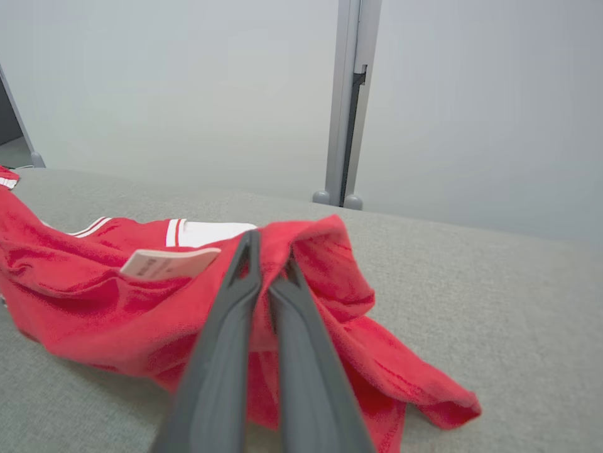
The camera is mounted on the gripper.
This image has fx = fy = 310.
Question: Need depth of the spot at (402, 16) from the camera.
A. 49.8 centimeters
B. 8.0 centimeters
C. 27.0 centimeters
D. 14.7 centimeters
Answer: A

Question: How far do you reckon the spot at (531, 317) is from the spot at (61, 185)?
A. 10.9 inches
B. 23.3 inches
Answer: B

